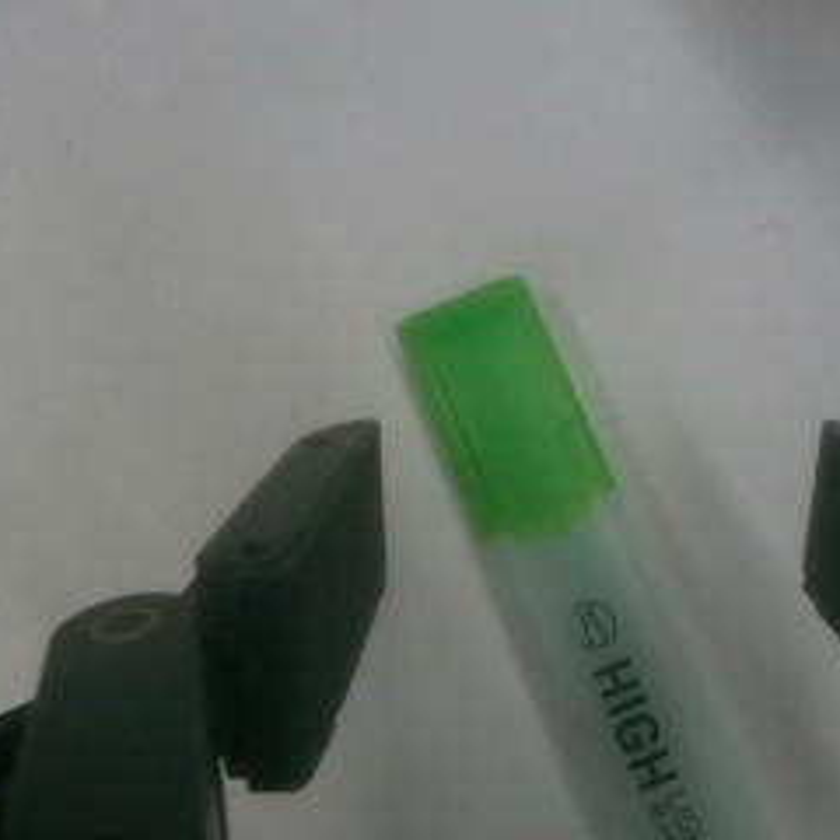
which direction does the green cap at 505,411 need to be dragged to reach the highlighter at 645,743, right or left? right
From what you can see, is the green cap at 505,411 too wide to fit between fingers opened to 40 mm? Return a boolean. False
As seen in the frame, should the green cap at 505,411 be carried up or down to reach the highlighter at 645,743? down
